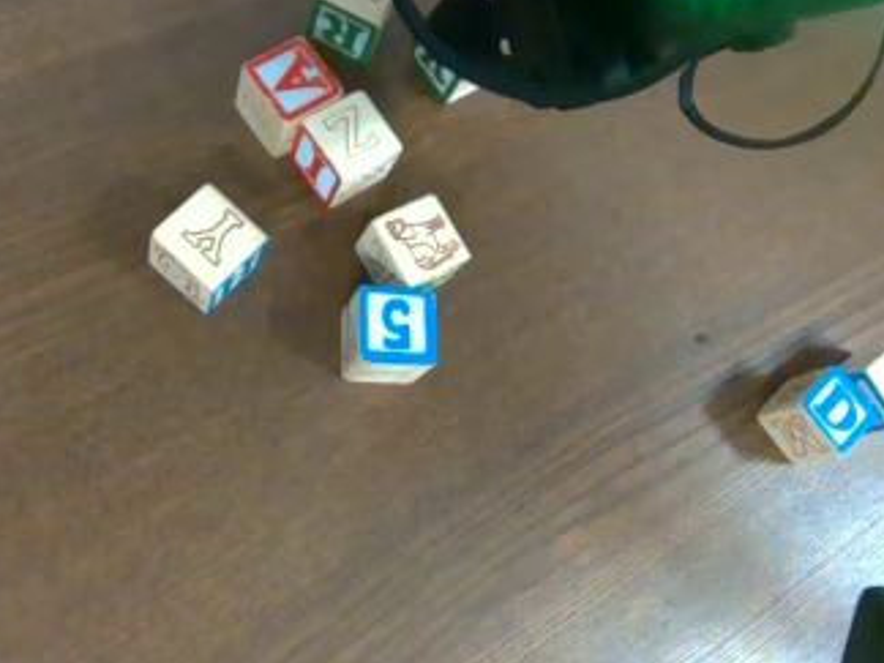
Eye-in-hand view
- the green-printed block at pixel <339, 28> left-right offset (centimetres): 3.2 left
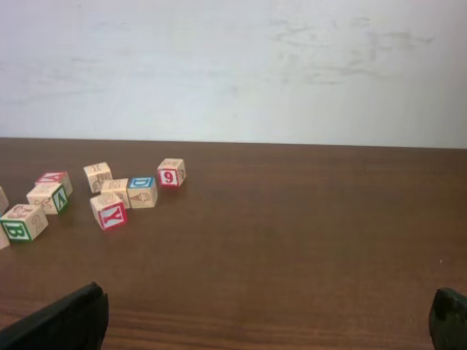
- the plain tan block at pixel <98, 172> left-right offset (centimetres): 23.5 left
